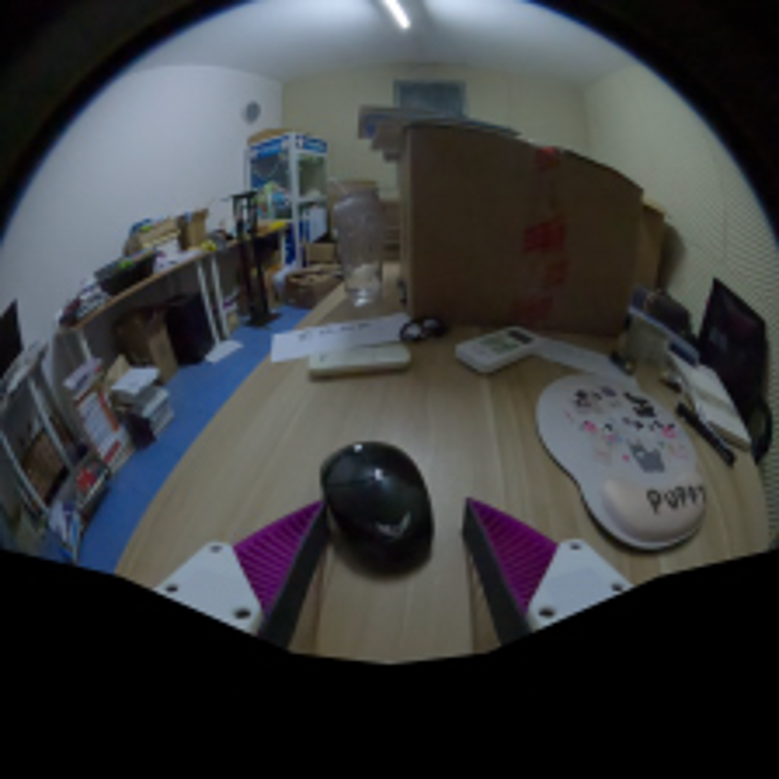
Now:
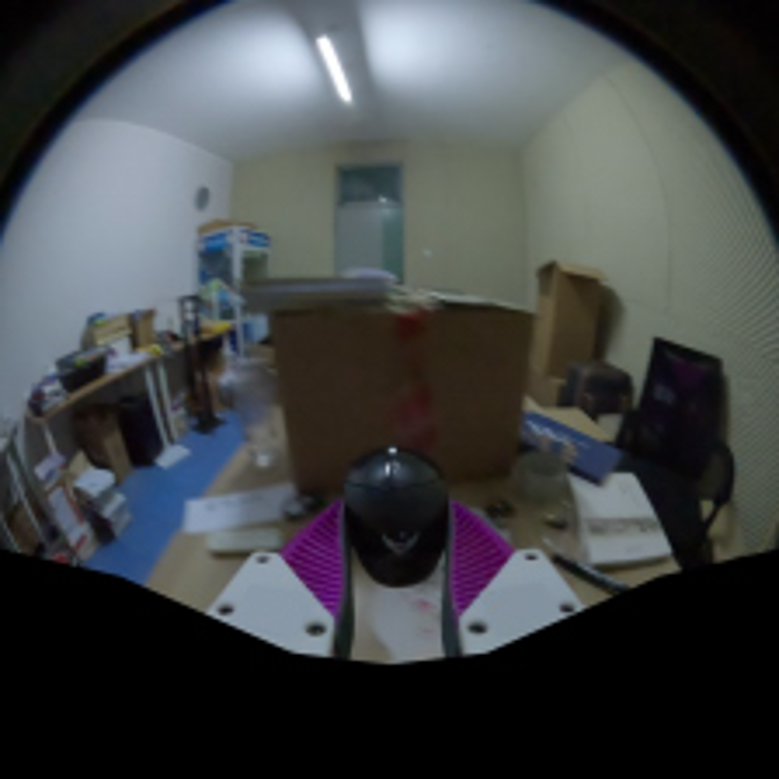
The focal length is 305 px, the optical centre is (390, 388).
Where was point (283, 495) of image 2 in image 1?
[397, 321]
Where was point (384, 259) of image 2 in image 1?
hidden
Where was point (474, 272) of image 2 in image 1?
hidden
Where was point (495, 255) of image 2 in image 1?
hidden
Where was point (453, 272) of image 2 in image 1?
hidden
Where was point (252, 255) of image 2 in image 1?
[308, 159]
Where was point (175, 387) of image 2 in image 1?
[228, 285]
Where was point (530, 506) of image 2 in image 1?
[644, 365]
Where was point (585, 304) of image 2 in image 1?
[651, 235]
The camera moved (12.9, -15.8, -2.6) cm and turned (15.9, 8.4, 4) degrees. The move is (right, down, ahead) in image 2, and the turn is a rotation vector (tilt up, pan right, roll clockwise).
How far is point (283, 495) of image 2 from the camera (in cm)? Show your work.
Same point in image 1: (397, 321)
Lens distortion: too large to triangulate
Depth by eye ≈ 49.6 cm
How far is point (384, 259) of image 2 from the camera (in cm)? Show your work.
Same point in image 1: hidden, so can't triangulate
Depth by eye ≈ 359.2 cm
